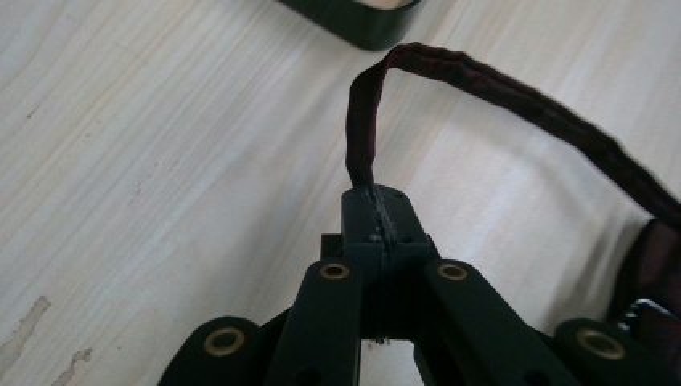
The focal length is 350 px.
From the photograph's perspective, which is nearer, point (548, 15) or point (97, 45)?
point (97, 45)

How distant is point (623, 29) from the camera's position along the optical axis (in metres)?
0.18

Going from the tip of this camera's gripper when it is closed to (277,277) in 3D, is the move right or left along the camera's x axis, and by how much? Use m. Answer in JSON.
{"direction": "left", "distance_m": 0.036}

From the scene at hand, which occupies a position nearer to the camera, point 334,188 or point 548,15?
point 334,188

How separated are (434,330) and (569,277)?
0.402 feet

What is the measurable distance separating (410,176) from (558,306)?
0.09m

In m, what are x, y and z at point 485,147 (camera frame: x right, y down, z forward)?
(0.068, -0.022, 0.164)

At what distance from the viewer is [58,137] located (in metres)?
0.15

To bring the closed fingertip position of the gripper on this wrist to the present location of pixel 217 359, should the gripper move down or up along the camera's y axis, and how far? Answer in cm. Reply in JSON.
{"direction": "down", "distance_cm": 1.8}

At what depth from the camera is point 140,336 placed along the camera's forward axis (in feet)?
0.46

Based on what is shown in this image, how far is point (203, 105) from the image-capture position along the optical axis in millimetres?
156

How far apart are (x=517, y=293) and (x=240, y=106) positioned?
15.0 centimetres

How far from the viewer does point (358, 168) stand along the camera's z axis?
0.13 meters

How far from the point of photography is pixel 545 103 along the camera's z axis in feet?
0.54

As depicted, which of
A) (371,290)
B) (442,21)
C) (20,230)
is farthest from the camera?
(442,21)

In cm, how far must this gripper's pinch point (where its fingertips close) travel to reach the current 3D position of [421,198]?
5.2

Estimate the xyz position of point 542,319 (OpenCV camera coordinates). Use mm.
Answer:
(89, 56, 154)

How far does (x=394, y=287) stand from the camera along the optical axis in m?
0.08

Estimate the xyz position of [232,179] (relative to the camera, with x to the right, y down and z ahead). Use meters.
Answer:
(-0.047, -0.006, 0.152)

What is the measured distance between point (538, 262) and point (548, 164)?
0.153 ft

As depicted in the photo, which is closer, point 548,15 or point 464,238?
point 464,238

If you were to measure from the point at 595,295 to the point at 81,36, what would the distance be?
26.1cm

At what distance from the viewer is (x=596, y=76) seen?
0.17 m

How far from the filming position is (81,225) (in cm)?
14.5

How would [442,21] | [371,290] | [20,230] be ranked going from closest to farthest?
[371,290]
[20,230]
[442,21]

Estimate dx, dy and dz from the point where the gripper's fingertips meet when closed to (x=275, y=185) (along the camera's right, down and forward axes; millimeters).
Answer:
(-38, -11, 40)

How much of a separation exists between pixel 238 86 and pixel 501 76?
12.5 cm
